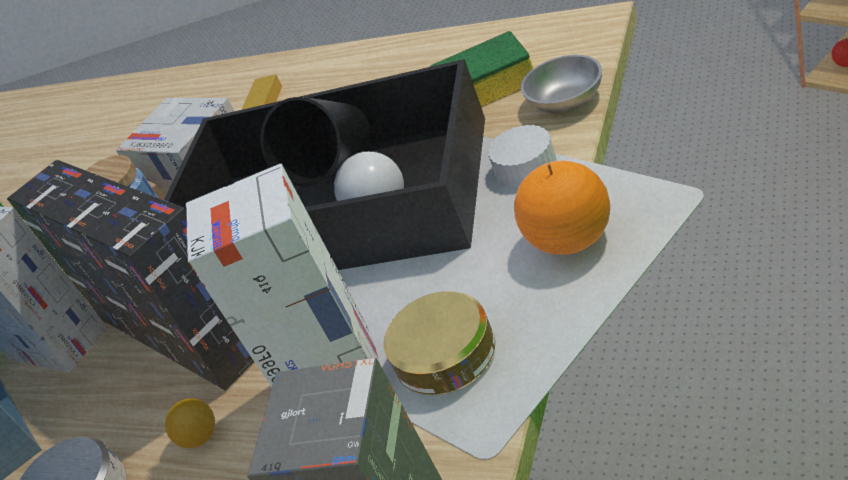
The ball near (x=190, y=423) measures 3.8 centimeters across.
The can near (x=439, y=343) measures 8.2 centimeters across.
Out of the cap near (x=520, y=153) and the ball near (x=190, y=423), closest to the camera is the ball.
